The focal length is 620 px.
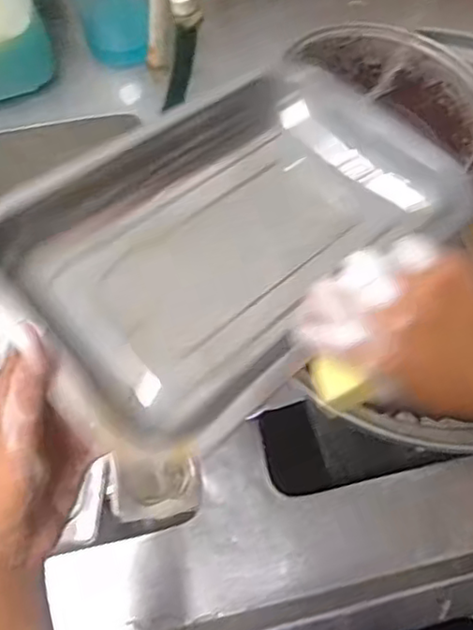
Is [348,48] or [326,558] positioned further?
[348,48]

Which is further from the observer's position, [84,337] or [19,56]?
[19,56]

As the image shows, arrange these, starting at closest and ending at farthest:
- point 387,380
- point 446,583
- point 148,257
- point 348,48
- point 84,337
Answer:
1. point 387,380
2. point 84,337
3. point 148,257
4. point 446,583
5. point 348,48

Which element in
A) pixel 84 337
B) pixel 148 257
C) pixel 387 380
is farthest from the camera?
pixel 148 257

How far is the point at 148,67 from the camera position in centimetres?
71.3

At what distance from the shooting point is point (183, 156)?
48.2 cm

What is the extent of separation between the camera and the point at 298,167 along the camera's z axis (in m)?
0.470

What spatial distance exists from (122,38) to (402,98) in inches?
13.60

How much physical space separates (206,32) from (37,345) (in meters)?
0.560

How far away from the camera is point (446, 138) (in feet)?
2.305

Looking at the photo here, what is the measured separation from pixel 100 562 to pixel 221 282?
0.391 m

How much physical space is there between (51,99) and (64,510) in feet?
1.777

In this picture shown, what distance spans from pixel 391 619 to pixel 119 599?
279mm

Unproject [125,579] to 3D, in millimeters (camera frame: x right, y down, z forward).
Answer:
(-111, 262, 681)

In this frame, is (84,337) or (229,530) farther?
(229,530)

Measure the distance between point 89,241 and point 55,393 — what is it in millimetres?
131

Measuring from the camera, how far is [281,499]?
59.6cm

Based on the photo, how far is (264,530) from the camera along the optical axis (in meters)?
0.589

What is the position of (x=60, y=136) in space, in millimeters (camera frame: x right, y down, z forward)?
(-227, -232, 789)

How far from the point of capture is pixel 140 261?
43.0 centimetres

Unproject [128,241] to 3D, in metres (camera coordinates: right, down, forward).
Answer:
(-0.075, -0.052, 0.435)

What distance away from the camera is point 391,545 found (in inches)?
23.06

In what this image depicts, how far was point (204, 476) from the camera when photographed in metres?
0.601
